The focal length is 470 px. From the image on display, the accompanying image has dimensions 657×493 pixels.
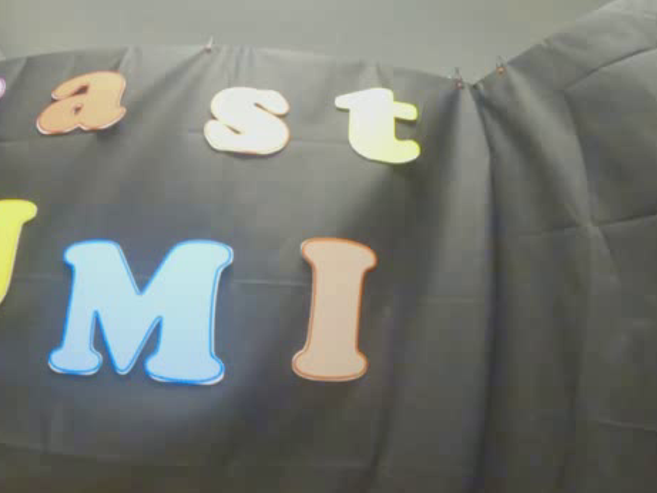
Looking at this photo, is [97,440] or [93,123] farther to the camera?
[93,123]

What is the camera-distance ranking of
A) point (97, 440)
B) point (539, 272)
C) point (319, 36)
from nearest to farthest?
point (97, 440)
point (539, 272)
point (319, 36)

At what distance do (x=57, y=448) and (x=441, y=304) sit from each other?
0.814 m

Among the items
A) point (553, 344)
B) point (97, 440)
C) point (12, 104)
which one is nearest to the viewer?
point (97, 440)

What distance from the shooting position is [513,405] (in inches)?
29.87

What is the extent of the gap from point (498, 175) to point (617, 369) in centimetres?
57.4

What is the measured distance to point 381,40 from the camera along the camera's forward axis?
160.7cm

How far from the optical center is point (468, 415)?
80.4 cm

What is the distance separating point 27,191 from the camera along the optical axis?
836 millimetres

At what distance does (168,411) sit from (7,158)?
2.508 ft

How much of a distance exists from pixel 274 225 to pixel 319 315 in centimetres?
22.3

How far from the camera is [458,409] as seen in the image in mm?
809

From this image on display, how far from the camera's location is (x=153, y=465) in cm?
66.8

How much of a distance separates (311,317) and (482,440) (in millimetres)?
439

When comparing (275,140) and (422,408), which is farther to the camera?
(275,140)

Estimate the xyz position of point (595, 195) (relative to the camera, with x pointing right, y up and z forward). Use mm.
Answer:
(518, 148, 776)

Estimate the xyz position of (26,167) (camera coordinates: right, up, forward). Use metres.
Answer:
(-0.653, 0.251, 0.860)

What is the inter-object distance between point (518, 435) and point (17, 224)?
110.2cm

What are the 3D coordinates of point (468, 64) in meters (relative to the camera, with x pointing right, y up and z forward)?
(0.495, 0.730, 1.398)

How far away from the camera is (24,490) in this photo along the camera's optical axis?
58.2 cm

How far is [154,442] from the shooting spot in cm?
68.6

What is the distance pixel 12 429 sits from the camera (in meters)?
0.627

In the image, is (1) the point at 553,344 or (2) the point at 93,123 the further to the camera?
(2) the point at 93,123
